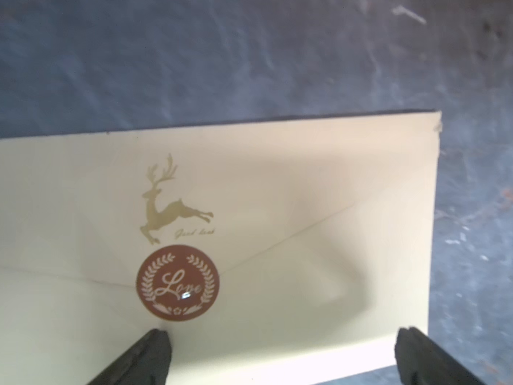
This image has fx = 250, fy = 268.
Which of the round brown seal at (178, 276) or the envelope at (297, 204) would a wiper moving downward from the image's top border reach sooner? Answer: the envelope
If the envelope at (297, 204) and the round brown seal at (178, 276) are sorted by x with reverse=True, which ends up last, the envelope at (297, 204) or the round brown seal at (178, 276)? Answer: the round brown seal
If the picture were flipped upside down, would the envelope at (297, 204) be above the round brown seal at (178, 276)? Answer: no
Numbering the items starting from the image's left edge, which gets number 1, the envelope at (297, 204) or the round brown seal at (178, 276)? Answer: the round brown seal
